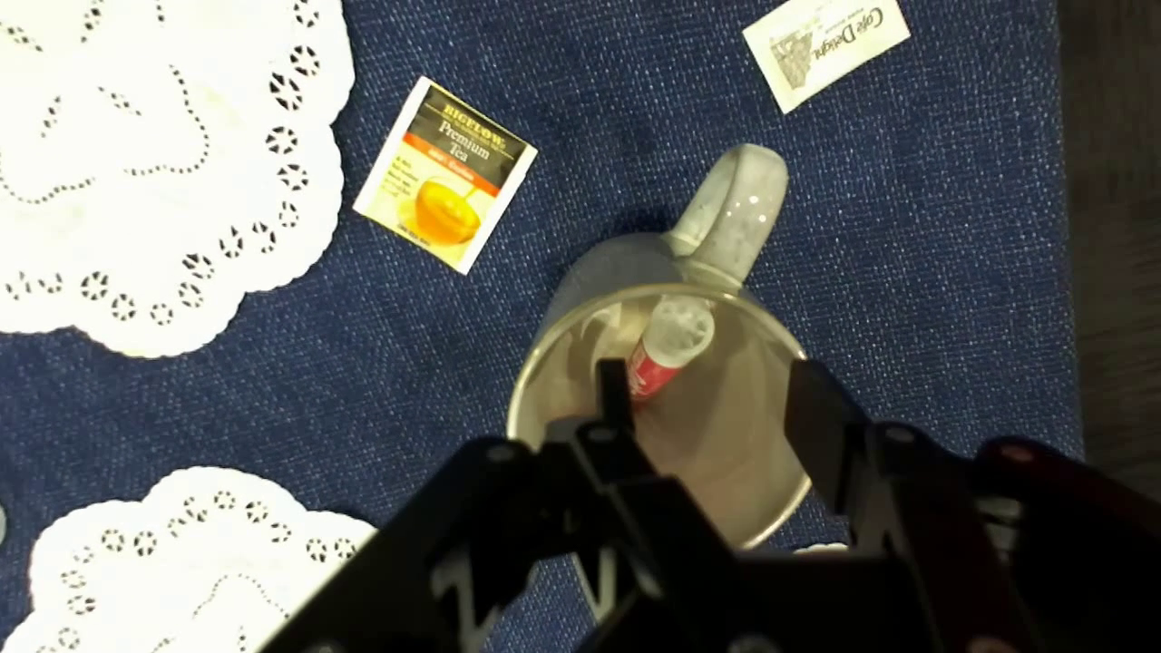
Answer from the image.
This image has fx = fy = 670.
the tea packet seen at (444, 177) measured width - 6 cm
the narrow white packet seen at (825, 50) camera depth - 27 cm
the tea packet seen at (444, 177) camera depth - 28 cm
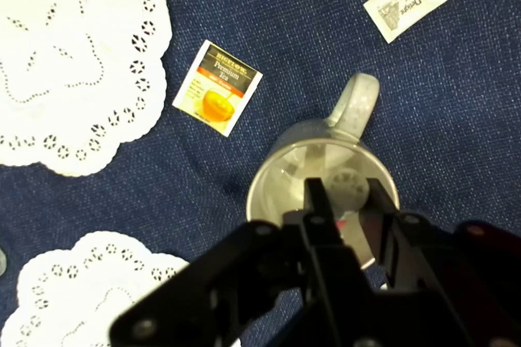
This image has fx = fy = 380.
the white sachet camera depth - 30 cm
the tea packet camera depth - 33 cm
